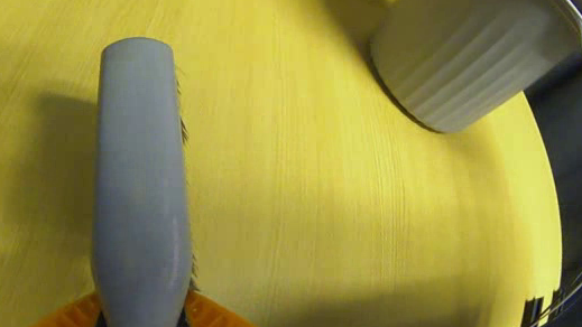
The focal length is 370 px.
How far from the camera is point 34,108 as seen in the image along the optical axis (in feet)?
0.70

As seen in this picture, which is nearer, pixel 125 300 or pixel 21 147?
pixel 125 300

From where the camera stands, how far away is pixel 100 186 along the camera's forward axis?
0.12 metres

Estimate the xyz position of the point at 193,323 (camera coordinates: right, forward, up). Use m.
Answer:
(-0.029, 0.116, -0.066)

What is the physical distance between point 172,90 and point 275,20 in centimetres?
29.0

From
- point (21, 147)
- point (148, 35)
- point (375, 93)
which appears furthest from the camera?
point (375, 93)

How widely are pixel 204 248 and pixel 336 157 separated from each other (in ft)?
0.52

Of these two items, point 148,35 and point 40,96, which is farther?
point 148,35

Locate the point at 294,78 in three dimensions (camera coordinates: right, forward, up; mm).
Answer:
(6, 355, 95)

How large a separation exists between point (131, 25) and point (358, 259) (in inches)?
12.58

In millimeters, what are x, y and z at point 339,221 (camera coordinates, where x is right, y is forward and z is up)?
(44, 307, -55)

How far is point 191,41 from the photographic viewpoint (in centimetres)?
31.4

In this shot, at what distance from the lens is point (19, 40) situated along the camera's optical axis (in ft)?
0.75

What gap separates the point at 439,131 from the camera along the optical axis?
446 millimetres

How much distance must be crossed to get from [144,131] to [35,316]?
0.16 metres

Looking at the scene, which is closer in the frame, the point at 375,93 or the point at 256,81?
the point at 256,81

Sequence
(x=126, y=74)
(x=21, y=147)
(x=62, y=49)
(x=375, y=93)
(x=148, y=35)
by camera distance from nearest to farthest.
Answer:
(x=126, y=74)
(x=21, y=147)
(x=62, y=49)
(x=148, y=35)
(x=375, y=93)

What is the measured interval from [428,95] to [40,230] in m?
0.41

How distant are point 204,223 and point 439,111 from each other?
31.3 cm

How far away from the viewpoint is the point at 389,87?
16.64 inches

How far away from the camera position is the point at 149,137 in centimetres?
12.6

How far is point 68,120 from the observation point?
22.5 cm

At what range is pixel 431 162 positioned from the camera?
0.41 metres
